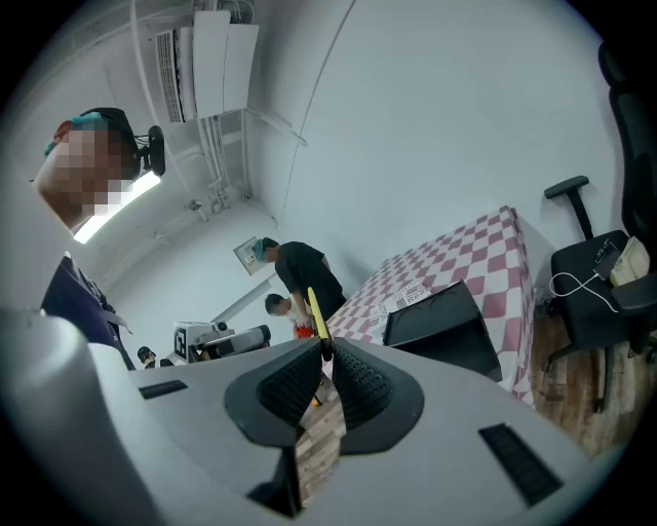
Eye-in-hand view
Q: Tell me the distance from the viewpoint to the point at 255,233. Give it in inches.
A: around 103.4 in
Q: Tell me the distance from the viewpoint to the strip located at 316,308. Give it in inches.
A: around 5.2 in
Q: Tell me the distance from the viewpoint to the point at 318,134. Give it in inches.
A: around 40.8 in
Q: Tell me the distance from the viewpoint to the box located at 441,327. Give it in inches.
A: around 11.1 in
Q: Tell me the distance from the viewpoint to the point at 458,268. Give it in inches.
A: around 19.3 in
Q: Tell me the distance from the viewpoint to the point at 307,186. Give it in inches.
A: around 60.5 in
